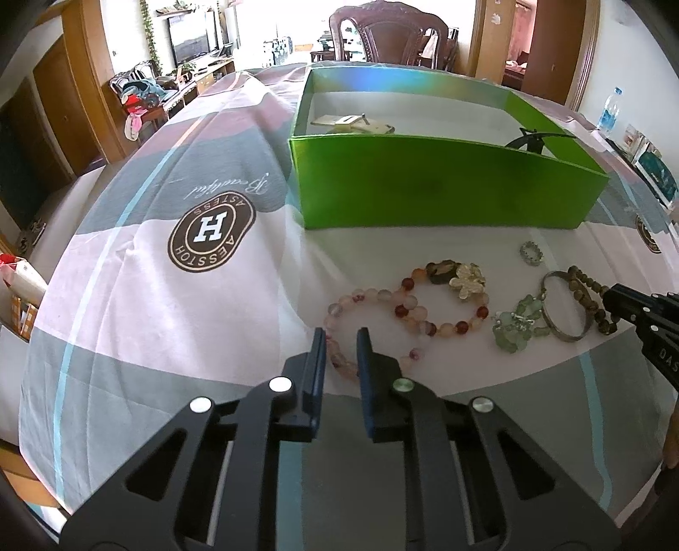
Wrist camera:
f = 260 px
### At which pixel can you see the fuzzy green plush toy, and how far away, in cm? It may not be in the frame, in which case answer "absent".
absent

